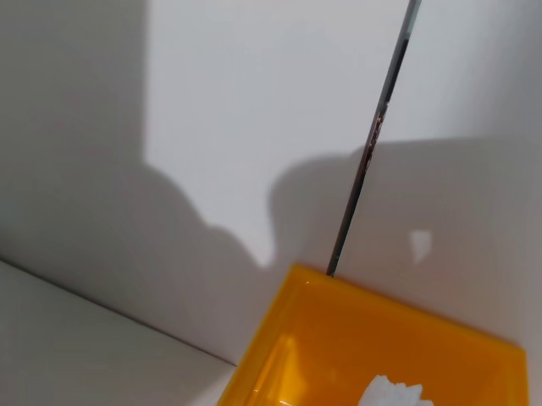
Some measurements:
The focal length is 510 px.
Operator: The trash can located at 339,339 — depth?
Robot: 33.7 cm
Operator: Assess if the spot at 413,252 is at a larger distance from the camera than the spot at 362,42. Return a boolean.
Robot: True
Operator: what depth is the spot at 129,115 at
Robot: 32.3 cm
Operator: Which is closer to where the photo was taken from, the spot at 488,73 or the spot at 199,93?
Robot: The spot at 488,73
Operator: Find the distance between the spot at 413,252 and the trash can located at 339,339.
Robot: 8.1 cm
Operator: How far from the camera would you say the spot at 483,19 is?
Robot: 22.7 cm
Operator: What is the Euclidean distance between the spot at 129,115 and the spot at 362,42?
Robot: 15.4 cm
